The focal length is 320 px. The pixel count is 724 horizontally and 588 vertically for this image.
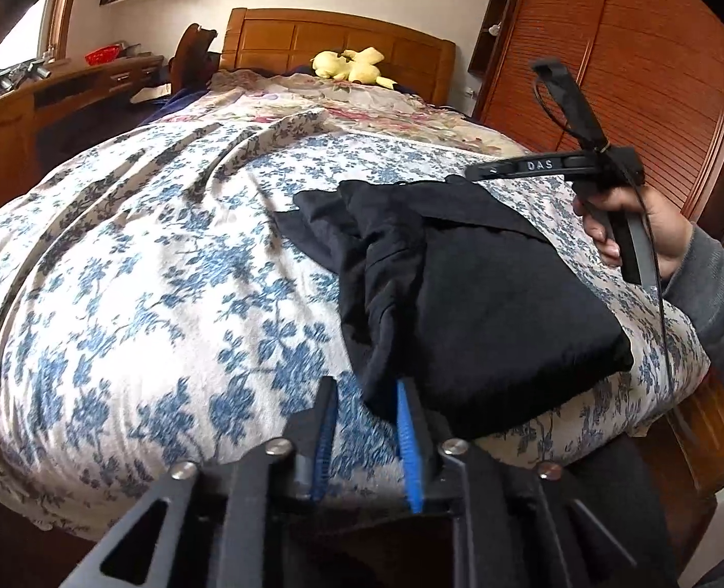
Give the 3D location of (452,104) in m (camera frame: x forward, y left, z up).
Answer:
(1.873, -0.625, 1.345)

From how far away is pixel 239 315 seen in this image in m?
0.189

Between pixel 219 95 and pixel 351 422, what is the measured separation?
1.340 metres

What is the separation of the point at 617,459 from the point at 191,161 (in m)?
0.700

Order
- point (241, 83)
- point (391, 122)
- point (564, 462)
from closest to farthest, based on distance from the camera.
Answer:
point (564, 462) < point (391, 122) < point (241, 83)

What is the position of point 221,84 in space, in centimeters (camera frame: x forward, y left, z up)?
(115.8, 67.8, 101.4)

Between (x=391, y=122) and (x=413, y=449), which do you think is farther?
(x=391, y=122)

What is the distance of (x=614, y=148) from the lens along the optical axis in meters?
0.161

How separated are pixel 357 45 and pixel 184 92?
112.0cm

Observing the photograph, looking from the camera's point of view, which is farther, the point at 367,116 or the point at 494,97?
the point at 494,97

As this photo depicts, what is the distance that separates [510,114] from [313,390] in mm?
1769

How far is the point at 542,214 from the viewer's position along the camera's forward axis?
575 millimetres

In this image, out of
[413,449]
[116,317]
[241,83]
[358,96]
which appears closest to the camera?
[413,449]

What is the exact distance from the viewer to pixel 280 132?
577 mm

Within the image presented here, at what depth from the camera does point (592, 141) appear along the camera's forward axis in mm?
171

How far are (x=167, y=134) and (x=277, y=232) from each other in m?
0.516

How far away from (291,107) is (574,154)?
3.443ft

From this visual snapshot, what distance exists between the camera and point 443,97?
176.6 cm

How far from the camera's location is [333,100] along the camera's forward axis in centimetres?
125.8

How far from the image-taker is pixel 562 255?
42.8 centimetres

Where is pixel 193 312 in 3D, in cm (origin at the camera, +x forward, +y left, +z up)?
(18.4, 11.0, -1.1)

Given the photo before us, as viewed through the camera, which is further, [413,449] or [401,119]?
[401,119]

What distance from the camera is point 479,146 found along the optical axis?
982mm
